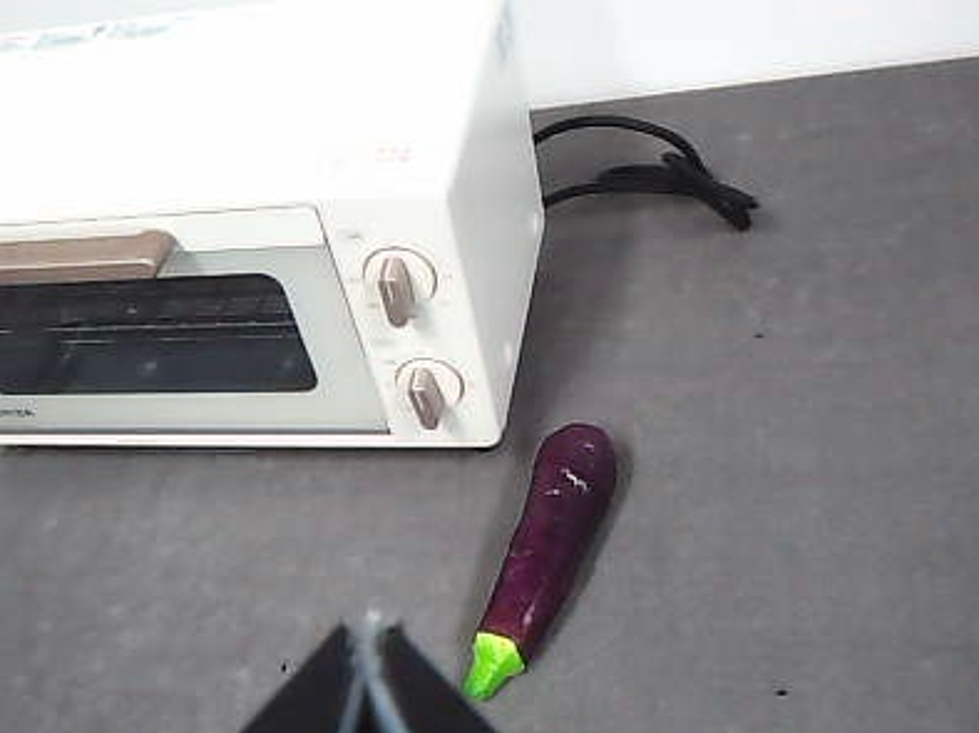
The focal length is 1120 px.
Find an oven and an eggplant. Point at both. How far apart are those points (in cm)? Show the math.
Oven: pixel (207, 214), depth ≈ 54.7 cm
Eggplant: pixel (545, 552), depth ≈ 56.5 cm
Gap across the image ≈ 23.7 cm
Depth gap = 56.5 - 54.7 = 1.8 cm
Distance = √(gap across the image² + depth gap²) = √(23.7² + 1.8²) = 23.8 cm
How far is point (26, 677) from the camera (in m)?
0.627
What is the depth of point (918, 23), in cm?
81.5
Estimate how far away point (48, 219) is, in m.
0.569
